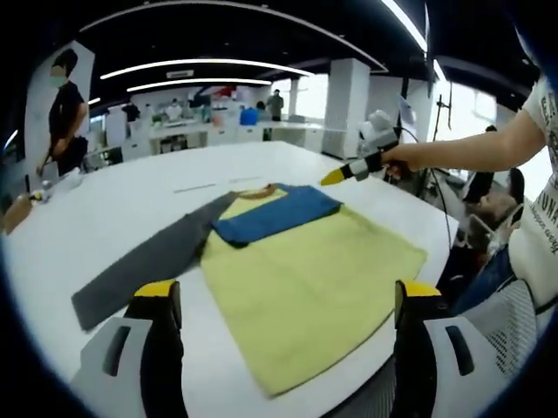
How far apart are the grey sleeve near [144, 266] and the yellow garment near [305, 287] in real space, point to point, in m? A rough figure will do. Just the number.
0.26
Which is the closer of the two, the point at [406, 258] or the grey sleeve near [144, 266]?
grey sleeve near [144, 266]
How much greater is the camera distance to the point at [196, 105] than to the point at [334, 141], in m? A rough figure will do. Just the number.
0.80
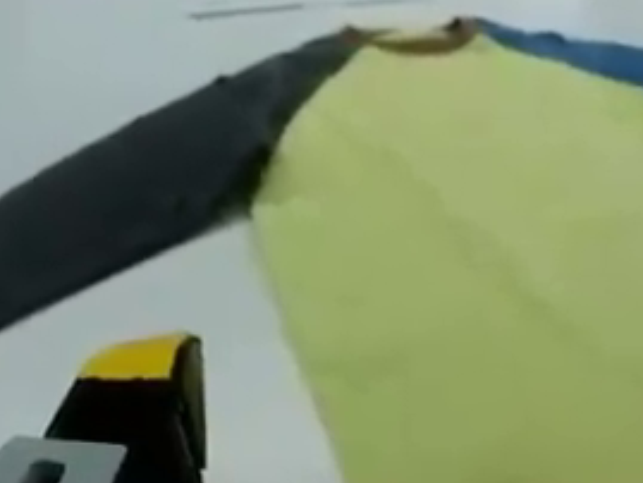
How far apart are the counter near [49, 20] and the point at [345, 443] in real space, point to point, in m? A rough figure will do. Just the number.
0.59
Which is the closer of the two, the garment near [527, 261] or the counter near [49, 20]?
garment
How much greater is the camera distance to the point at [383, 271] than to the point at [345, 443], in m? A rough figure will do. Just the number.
0.06
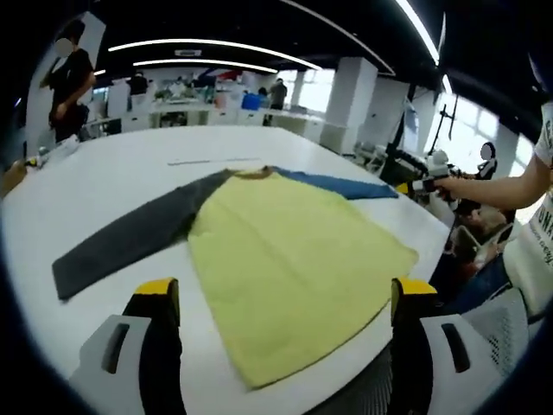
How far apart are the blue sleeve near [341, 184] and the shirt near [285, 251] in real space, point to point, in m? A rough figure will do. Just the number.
0.34
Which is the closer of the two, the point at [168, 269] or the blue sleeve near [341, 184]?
point at [168, 269]
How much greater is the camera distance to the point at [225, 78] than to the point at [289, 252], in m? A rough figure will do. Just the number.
4.38
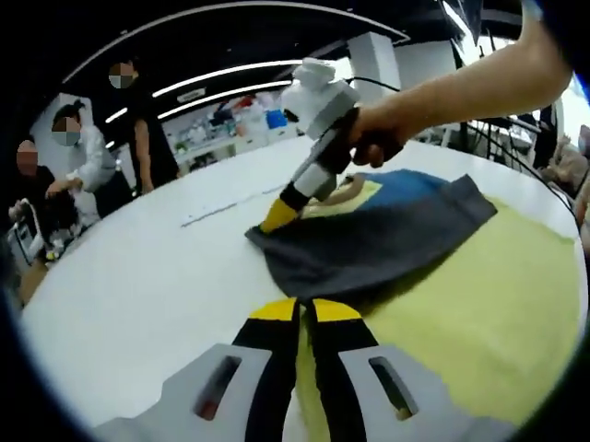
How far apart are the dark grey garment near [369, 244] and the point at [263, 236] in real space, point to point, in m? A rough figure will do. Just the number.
0.12
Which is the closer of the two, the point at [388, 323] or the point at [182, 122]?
point at [388, 323]
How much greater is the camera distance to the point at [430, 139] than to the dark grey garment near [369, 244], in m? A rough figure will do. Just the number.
1.76
